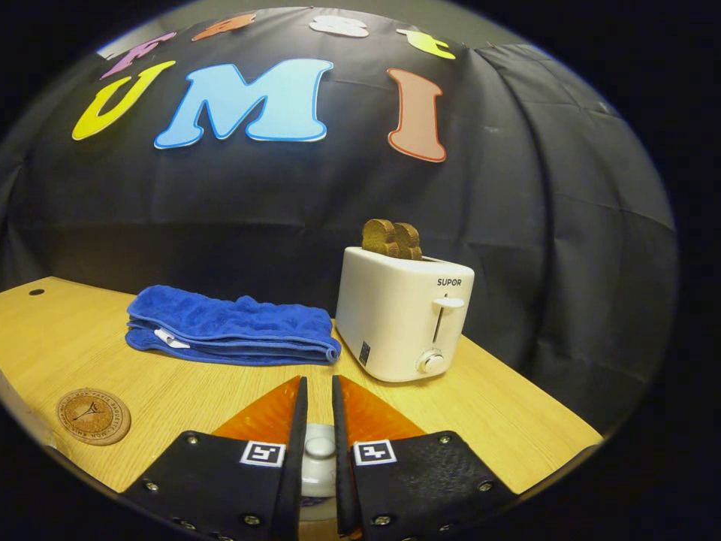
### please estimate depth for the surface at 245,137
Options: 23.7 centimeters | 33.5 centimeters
33.5 centimeters

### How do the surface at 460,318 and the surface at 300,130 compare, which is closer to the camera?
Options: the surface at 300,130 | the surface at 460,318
the surface at 460,318

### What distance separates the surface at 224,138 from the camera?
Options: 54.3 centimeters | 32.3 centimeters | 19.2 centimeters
32.3 centimeters

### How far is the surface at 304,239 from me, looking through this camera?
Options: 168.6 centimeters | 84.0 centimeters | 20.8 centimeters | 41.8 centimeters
41.8 centimeters

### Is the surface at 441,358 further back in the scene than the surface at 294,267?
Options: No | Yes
No

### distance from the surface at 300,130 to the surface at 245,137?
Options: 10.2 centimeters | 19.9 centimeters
10.2 centimeters

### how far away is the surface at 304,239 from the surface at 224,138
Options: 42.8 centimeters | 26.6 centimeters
26.6 centimeters

